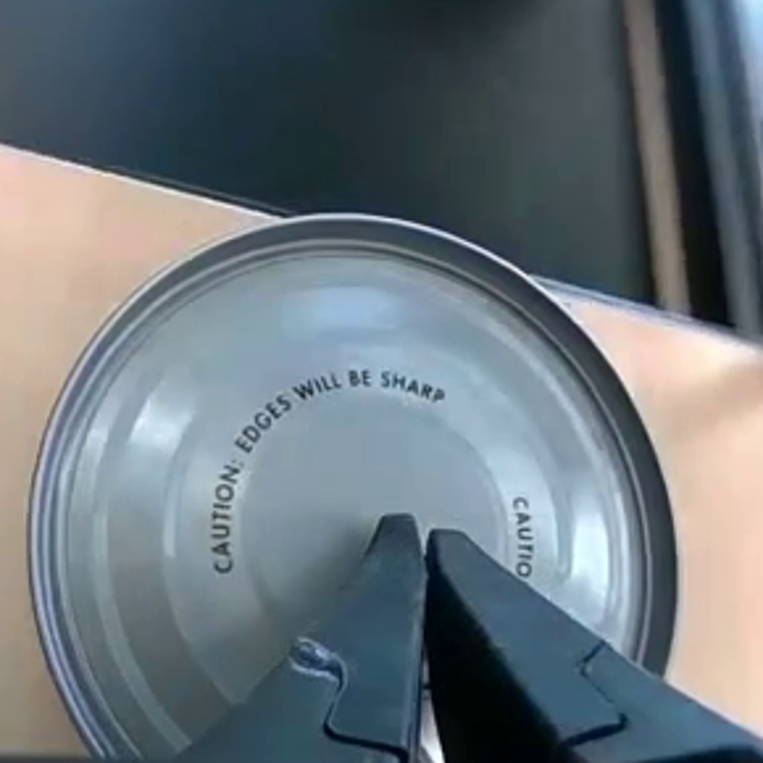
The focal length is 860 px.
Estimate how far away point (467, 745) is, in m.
0.08
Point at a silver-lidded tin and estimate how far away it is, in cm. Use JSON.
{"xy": [340, 377], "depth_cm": 11.3}
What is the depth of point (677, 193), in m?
0.21
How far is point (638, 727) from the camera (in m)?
0.06
